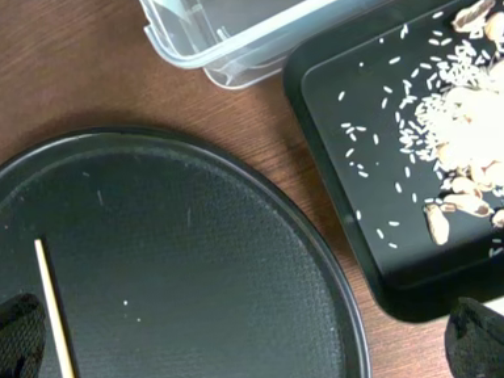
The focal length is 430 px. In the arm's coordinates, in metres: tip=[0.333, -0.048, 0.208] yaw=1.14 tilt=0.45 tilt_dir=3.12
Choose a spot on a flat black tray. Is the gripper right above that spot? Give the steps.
Flat black tray: at (378, 230)
Where the gripper would land: (300, 209)
Error right in the image ≈ 0.053 m
Error up in the image ≈ -0.013 m
Image right, in the arm's axes = (cos(yaw), sin(yaw)) = (cos(1.14), sin(1.14)) = (0.418, 0.909)
Image up, in the arm's axes = (-sin(yaw), cos(yaw)) = (-0.909, 0.418)
Move = error right × image right + error up × image up = 0.053 × (0.418, 0.909) + (-0.013) × (-0.909, 0.418) = (0.034, 0.043) m
New position = tip + move = (0.333, -0.048) + (0.034, 0.043) = (0.367, -0.005) m
Length of the move = √(0.034² + 0.043²) = 0.055 m
Lined up (within 0.02 m)? 0.055 ≥ 0.02, so no
